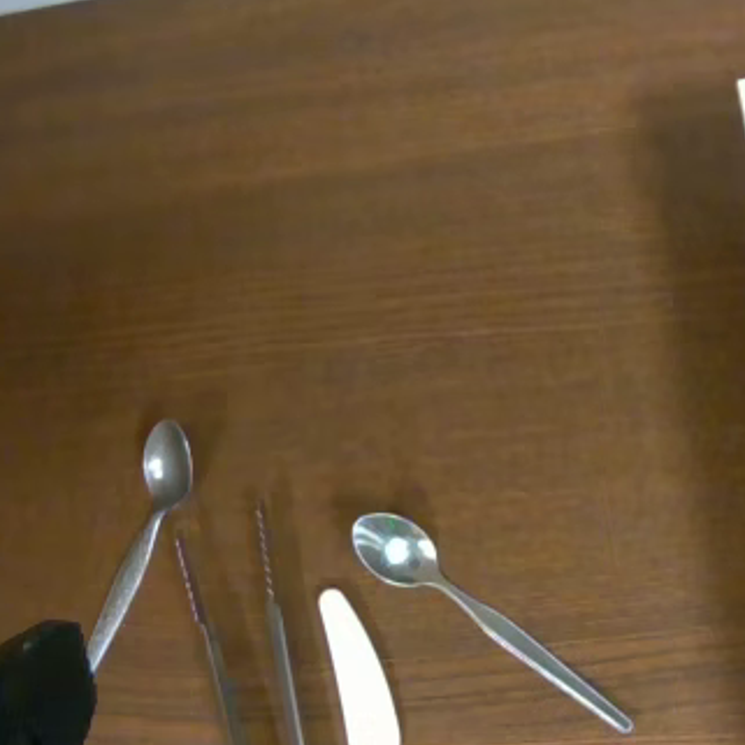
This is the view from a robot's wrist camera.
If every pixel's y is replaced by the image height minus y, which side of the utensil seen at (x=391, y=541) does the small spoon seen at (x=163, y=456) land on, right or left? left
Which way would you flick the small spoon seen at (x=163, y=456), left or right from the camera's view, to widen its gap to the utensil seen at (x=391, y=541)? left
